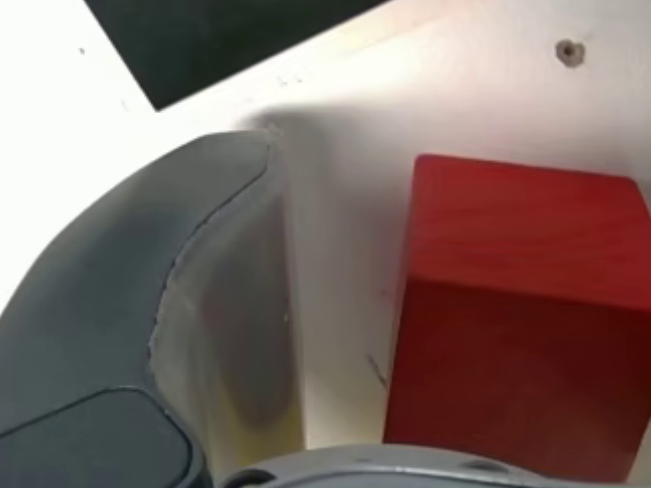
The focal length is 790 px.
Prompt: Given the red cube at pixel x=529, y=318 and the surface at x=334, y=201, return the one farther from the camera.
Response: The surface at x=334, y=201.

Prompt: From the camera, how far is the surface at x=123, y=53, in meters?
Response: 0.144 meters.

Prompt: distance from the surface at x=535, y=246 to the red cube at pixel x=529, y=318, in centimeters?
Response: 1.4 centimeters.

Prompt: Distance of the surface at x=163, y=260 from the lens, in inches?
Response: 3.5 inches.

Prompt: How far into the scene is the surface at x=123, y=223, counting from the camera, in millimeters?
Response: 95 millimeters.

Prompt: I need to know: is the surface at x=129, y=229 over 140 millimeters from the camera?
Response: No.

